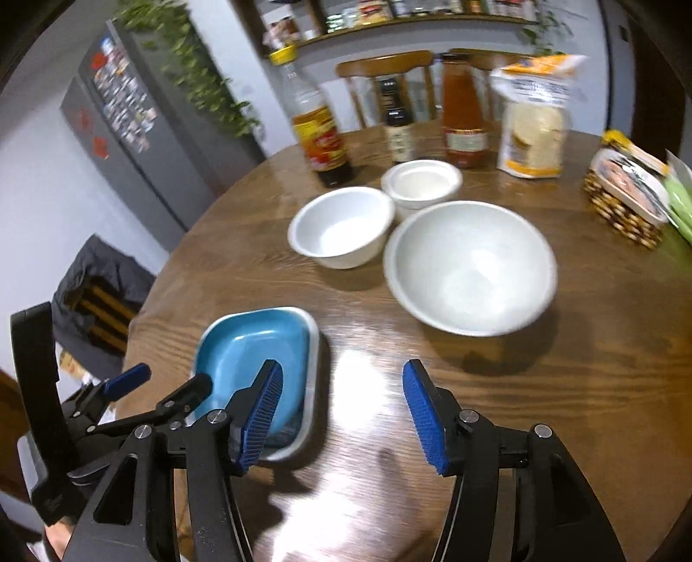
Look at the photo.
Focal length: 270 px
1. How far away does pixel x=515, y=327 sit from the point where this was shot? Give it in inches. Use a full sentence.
Along the camera's viewing axis, pixel x=515, y=327 is 5.9 inches out.
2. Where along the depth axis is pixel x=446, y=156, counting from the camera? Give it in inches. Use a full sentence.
In camera coordinates, pixel x=446, y=156 has a depth of 14.4 inches.
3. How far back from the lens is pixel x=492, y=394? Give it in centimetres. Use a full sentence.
Seen from the camera, pixel x=492, y=394 lies at a depth of 18.2 centimetres.
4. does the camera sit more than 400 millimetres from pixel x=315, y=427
no
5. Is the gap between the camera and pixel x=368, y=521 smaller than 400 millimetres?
yes
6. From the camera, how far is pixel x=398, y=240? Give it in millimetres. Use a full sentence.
Seen from the camera, pixel x=398, y=240 lies at a depth of 229 millimetres.
